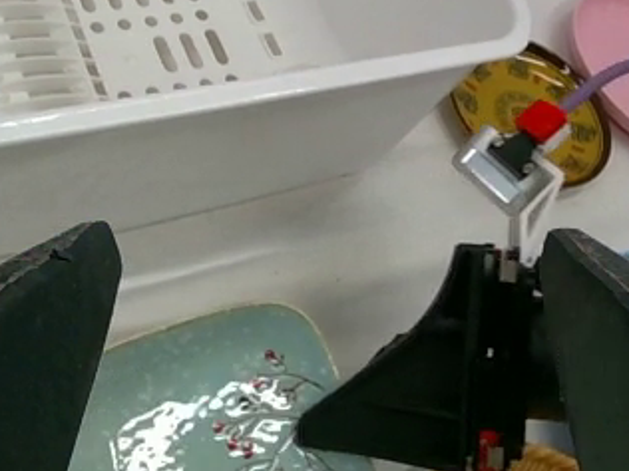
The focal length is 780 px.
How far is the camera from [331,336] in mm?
477

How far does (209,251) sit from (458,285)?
7.12 inches

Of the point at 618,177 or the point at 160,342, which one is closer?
the point at 160,342

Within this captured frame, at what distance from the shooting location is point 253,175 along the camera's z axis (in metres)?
0.411

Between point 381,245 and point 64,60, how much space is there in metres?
0.230

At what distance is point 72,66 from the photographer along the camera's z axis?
472mm

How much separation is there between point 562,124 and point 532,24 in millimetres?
382

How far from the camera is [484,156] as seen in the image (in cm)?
36.6

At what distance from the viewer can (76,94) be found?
0.464 meters

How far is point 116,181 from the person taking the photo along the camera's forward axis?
1.156 feet

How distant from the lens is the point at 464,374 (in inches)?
13.36

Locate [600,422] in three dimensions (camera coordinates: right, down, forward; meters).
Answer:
(0.042, 0.027, 0.116)

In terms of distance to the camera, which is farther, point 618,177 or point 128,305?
point 618,177

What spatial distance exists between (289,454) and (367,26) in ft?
0.974

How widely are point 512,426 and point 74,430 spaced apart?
0.776 feet

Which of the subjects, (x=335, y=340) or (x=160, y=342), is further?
(x=335, y=340)

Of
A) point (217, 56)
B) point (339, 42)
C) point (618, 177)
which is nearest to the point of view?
point (217, 56)

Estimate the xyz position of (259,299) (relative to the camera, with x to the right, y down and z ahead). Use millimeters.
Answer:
(-32, 37, 473)

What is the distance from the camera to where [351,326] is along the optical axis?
1.591ft

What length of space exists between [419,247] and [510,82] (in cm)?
19.5

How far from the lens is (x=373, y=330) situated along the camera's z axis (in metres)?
0.488

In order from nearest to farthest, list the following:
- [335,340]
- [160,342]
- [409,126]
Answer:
[160,342]
[409,126]
[335,340]

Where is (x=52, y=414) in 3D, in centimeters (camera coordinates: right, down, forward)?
(-4.1, 2.8, 12.7)
